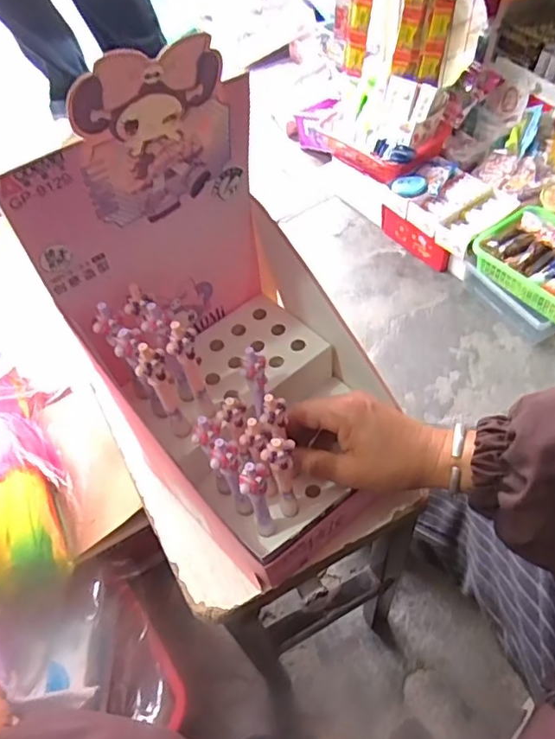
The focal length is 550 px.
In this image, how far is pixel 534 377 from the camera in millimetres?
1050

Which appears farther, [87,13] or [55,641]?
[87,13]

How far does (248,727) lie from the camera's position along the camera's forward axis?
730 millimetres

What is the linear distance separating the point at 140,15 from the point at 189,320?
1.454 metres

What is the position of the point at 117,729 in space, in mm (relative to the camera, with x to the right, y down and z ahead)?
(-92, 207, 297)

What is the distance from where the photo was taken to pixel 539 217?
3.692 ft

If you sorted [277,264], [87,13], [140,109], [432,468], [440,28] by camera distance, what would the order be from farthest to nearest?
[87,13], [440,28], [277,264], [432,468], [140,109]

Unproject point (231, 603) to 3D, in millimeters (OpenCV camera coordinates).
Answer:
(-38, 193, 433)

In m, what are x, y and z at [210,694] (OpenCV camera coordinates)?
(-0.097, 0.469, 0.747)

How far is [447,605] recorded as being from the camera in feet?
2.635

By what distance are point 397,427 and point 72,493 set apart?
34.0cm

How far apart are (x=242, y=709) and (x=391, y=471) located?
0.560 meters

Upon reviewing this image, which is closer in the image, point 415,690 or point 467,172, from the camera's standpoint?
point 415,690

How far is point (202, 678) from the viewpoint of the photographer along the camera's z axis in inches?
29.78

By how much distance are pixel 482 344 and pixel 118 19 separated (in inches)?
50.88

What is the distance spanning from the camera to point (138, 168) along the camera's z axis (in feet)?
1.201

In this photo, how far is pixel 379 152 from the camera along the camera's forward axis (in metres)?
1.272

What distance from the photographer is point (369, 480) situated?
0.396 metres

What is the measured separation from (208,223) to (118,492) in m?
0.300

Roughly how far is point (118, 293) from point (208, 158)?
0.111 metres

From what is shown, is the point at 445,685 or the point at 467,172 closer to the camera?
the point at 445,685

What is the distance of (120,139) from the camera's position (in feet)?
1.130

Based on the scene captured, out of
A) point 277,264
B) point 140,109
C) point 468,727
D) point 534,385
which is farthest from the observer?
point 534,385
